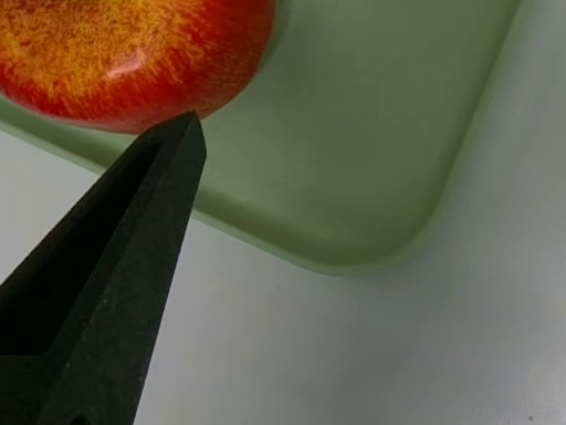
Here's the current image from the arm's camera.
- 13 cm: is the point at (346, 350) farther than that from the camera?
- yes
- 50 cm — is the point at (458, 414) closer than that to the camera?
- yes
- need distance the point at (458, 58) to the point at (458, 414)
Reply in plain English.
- Estimated: 11.0 cm.
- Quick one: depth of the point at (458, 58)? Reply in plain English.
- About 21.1 cm.
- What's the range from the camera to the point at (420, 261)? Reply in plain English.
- I'd say 22.1 cm.
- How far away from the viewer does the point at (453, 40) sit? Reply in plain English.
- The depth is 21.1 cm.
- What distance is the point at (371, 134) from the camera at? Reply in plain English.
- Maybe 22.2 cm.
